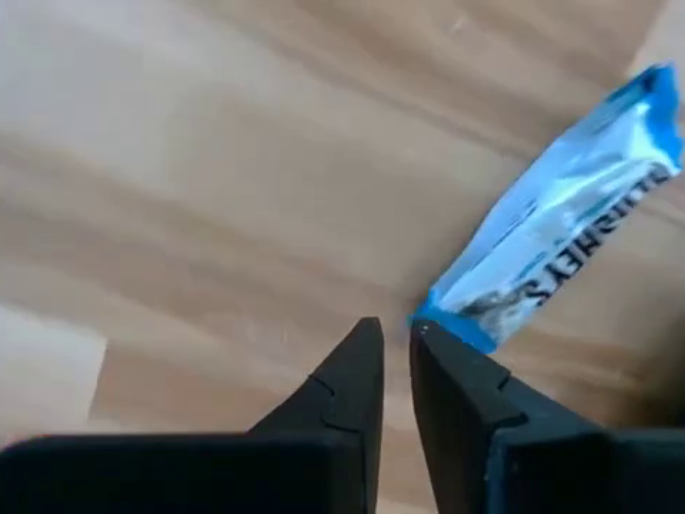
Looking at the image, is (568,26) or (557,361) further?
(557,361)

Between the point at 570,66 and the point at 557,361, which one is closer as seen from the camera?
the point at 570,66

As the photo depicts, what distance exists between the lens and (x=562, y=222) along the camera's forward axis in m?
0.119

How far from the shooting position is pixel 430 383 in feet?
0.277

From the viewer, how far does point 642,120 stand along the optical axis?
0.364 feet

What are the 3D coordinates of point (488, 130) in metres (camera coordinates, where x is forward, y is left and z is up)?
(0.129, -0.041, 0.035)

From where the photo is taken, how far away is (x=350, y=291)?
0.479ft

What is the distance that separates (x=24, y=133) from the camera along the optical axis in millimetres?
129

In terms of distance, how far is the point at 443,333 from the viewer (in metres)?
0.095

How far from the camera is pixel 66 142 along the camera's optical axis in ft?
0.426

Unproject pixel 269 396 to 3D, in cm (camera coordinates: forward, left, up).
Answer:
(15.9, 2.5, -4.7)

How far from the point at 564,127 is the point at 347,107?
61 mm

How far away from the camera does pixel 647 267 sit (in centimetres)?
14.3

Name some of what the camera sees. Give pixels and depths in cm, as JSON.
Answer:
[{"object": "blue-and-white bar", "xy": [560, 214], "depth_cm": 11.9}]

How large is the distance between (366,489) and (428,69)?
0.340 feet

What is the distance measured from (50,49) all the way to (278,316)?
0.095 m

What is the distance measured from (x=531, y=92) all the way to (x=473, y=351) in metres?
0.080
